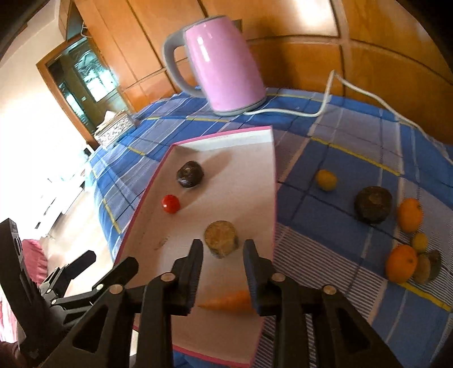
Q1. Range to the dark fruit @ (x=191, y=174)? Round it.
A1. 25 cm

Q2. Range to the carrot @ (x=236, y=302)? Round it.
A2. 13 cm

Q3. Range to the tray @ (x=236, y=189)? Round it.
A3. 23 cm

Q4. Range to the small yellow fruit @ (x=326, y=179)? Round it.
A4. 18 cm

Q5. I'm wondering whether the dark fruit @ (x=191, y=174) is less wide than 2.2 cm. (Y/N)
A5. N

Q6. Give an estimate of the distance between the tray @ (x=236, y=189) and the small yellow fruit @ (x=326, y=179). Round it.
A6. 12 cm

